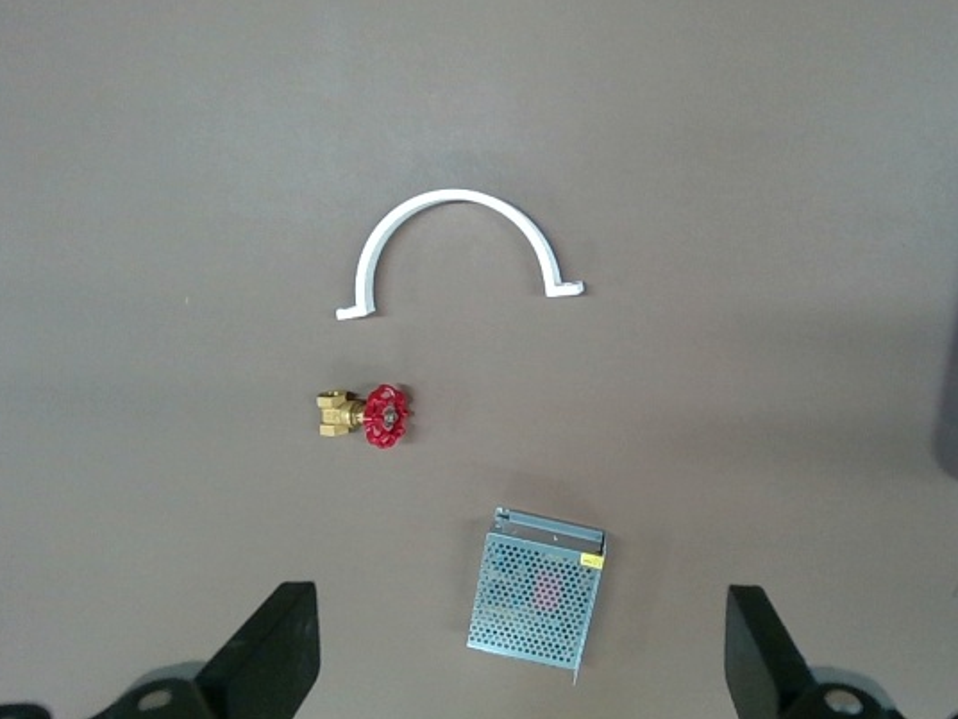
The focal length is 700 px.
| L/R offset from the jaws to the red valve (millimetres; positive means right) | -135 |
| the white half-round clamp seen at (438, 197) gripper-relative location (millimetres; positive means right and down and forward) | (-89, -157, +392) |
| the red valve ahead of fingertips along the tool axis (millimetres) | 398 |
